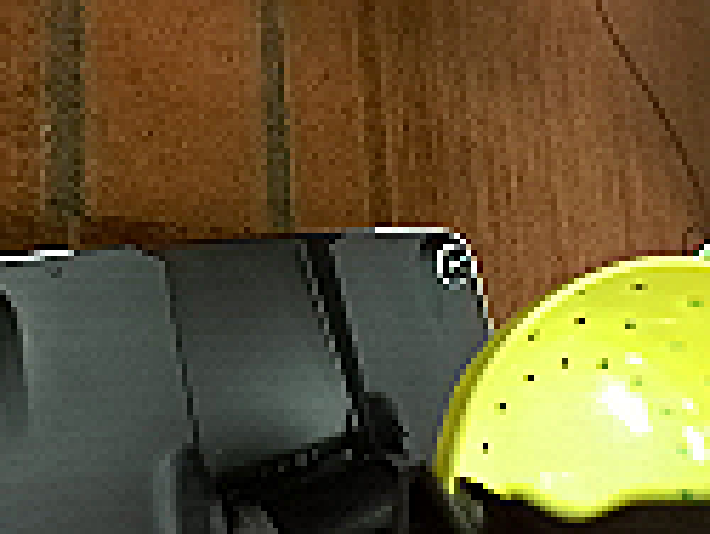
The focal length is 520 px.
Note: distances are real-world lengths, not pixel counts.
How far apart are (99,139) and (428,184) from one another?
0.577 meters

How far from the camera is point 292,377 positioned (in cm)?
58.2

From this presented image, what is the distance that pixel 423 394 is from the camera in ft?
2.119

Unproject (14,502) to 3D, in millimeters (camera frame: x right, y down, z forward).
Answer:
(-267, 185, 399)

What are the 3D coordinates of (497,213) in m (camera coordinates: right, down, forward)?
(0.285, -0.109, 1.040)

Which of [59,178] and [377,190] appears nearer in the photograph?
[59,178]

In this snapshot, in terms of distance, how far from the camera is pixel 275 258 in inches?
25.79

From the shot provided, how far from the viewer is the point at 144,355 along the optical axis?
0.472m

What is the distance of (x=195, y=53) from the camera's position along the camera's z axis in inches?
32.19

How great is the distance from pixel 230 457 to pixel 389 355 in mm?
224

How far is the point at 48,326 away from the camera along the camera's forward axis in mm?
435

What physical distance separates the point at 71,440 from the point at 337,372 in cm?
28.6

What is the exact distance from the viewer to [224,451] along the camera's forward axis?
50.0 cm

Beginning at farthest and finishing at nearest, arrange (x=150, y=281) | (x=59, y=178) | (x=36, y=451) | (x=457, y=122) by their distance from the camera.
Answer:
(x=457, y=122) > (x=59, y=178) > (x=150, y=281) > (x=36, y=451)

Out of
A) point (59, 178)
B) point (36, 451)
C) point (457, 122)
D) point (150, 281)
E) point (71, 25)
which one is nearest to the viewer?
point (36, 451)

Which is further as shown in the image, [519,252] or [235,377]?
[519,252]

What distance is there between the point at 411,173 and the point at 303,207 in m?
0.218

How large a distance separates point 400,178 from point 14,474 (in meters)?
0.766

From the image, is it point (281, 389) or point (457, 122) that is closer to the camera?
point (281, 389)

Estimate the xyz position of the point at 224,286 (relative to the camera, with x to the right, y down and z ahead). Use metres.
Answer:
(-0.152, 0.023, 0.598)

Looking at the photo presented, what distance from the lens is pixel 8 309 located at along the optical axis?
0.419 metres

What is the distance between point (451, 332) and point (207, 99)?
1.676 ft

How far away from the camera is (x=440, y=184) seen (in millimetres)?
998
